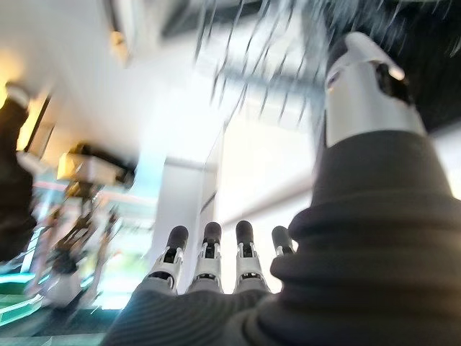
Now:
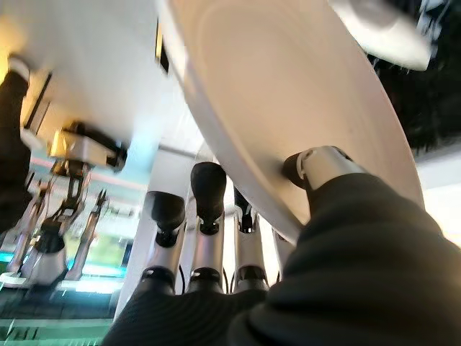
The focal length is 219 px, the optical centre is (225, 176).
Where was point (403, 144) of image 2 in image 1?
out of view
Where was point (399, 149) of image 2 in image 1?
out of view
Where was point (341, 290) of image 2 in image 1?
on the gripper
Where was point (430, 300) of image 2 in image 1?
on the gripper
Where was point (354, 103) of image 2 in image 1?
out of view
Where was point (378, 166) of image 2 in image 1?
out of view
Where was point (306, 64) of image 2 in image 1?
out of view
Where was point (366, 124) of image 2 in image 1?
out of view
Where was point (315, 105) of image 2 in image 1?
out of view
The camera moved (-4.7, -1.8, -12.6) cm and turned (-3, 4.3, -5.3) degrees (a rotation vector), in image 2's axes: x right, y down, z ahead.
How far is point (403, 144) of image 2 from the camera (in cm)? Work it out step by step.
Same point in image 1: out of view, so can't triangulate
Estimated depth ≈ 15.7 cm
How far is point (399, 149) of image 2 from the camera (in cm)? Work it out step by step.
Same point in image 1: out of view, so can't triangulate
Estimated depth ≈ 15.7 cm
